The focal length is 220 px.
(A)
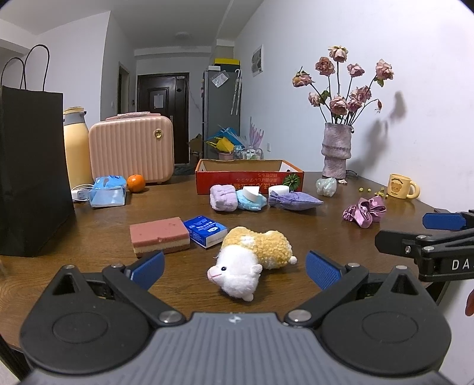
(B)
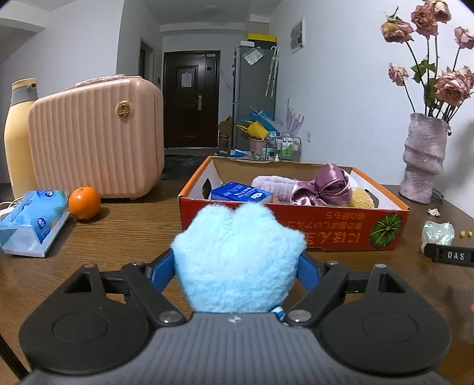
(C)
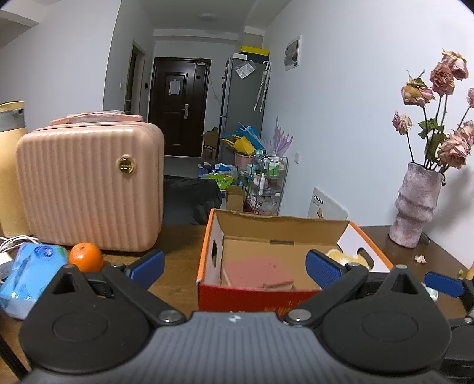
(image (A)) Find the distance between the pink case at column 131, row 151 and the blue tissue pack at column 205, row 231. Somewhere around 47.2 cm.
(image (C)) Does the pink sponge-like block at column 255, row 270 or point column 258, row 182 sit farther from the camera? I'd go with point column 258, row 182.
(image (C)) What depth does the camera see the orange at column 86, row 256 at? It's roughly 28.6 cm from the lens.
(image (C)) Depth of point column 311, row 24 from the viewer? Close to 140.8 cm.
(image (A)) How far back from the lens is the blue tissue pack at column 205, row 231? The camera is 37.9 cm from the blue tissue pack at column 205, row 231.
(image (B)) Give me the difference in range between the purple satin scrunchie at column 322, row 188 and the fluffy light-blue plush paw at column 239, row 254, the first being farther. 17.7 cm farther.
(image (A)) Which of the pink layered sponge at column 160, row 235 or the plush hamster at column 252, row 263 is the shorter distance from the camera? It looks like the plush hamster is nearer.
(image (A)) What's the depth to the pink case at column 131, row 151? The camera is 67.5 cm from the pink case at column 131, row 151.
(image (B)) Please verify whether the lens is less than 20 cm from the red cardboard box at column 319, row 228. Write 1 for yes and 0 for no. 0
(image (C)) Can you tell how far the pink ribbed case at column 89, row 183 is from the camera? Roughly 30.7 cm.
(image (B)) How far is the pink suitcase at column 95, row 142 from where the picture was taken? Somewhere near 33.8 cm.
